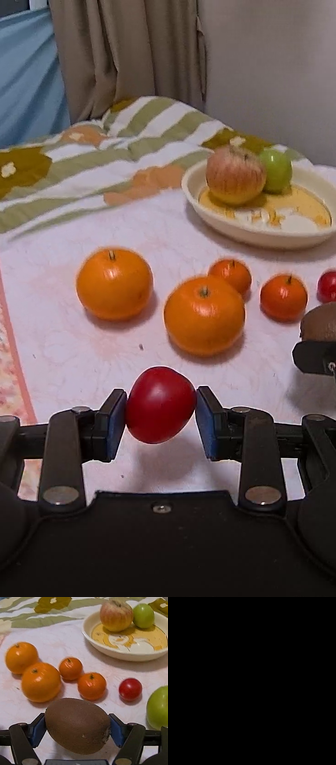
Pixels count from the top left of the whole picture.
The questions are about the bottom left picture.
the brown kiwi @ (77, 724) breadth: 0.05 metres
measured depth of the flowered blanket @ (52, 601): 0.92 metres
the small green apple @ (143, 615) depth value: 0.30 metres
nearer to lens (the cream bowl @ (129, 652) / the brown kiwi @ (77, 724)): The brown kiwi
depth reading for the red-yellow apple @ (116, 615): 0.28 metres
